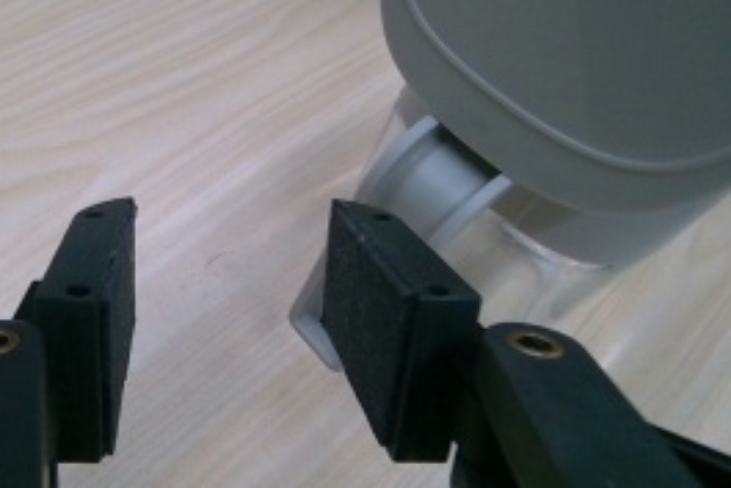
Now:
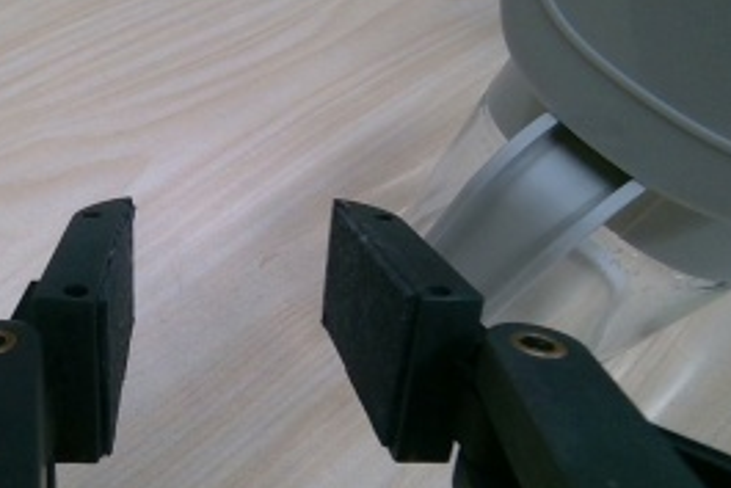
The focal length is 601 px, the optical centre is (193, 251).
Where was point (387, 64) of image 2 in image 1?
[335, 68]
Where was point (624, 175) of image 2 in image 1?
[494, 169]
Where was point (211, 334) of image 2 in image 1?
[157, 332]
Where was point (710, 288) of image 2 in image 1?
[599, 270]
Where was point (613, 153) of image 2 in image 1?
[483, 149]
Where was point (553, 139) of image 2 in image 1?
[438, 138]
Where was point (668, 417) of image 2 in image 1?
hidden
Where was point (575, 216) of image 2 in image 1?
[457, 206]
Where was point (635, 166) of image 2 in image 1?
[501, 161]
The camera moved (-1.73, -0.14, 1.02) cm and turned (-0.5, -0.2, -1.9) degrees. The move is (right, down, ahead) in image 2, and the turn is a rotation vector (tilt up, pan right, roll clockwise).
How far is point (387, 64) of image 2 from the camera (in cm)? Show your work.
Same point in image 1: (335, 68)
Lens distortion: small
Corrected for the turn = (335, 68) rotated by (0.5, 0.2, 1.9) degrees = (344, 67)
Shift in x = 344 − 387 = -43 px
Pixels from centre = 344 − 193 = 151 px
Depth = (focal length × move right − pixels from centre × move ahead) ÷ shift = (601 × (-1.73) − 151 × 1.02) ÷ (-43) = (-1039.73 − 154.02) ÷ (-43) = -1193.75 ÷ (-43) = 27.8 cm
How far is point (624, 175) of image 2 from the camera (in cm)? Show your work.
Same point in image 1: (494, 169)
Lens distortion: small
Corrected for the turn = (494, 169) rotated by (0.5, 0.2, 1.9) degrees = (500, 174)
Shift in x = 500 − 624 = -124 px
Pixels from centre = 500 − 193 = 307 px
Depth = (focal length × move right − pixels from centre × move ahead) ÷ shift = (601 × (-1.73) − 307 × 1.02) ÷ (-124) = (-1039.73 − 313.14) ÷ (-124) = -1352.87 ÷ (-124) = 10.9 cm
